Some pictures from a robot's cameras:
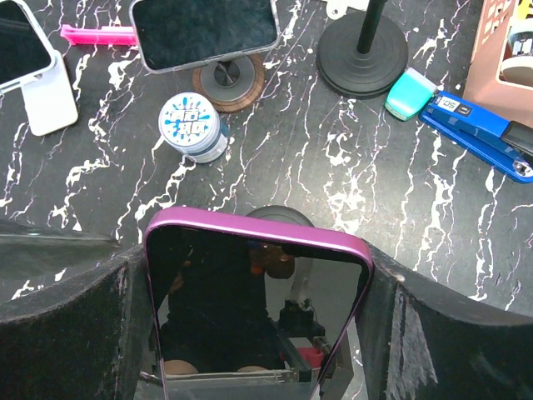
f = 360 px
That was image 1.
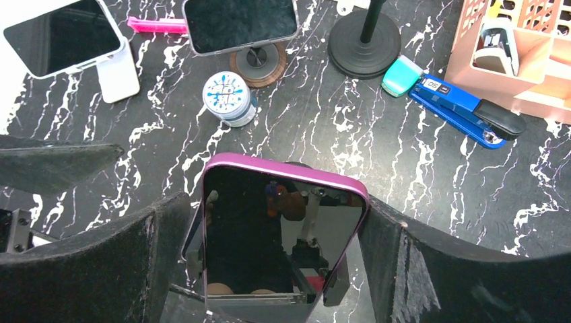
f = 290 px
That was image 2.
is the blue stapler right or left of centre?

right

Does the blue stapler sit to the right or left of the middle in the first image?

right

